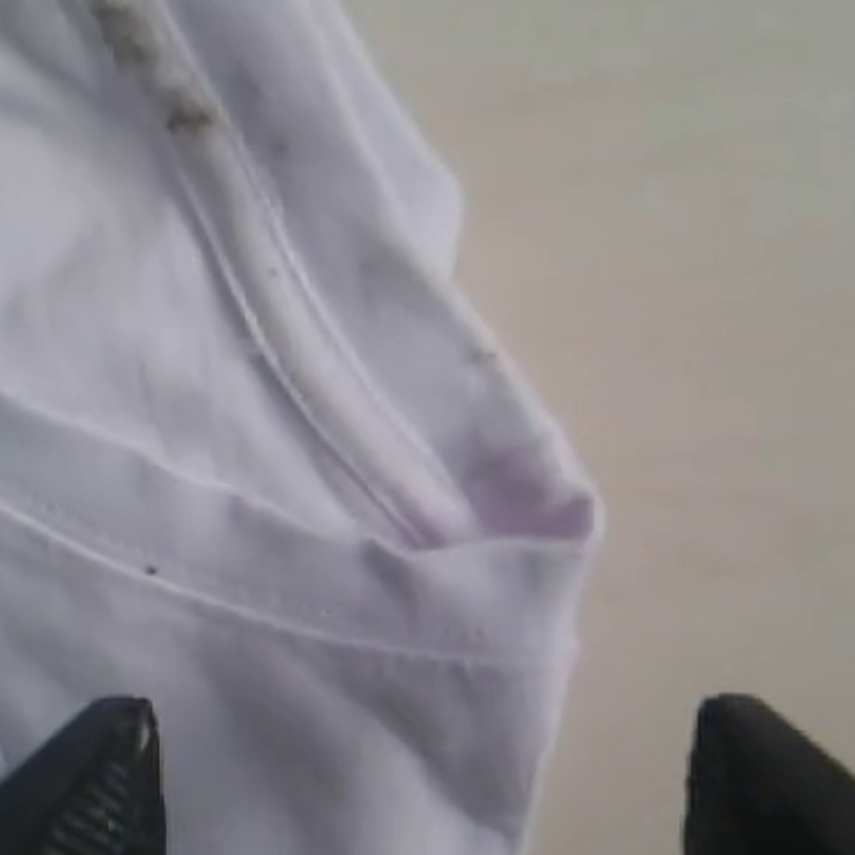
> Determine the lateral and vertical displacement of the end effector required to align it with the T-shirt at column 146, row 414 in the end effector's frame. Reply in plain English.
It's 3.8 cm to the left and 2.6 cm up in the gripper's frame.
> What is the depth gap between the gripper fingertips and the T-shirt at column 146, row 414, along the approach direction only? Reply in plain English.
I'd say 4.5 cm.
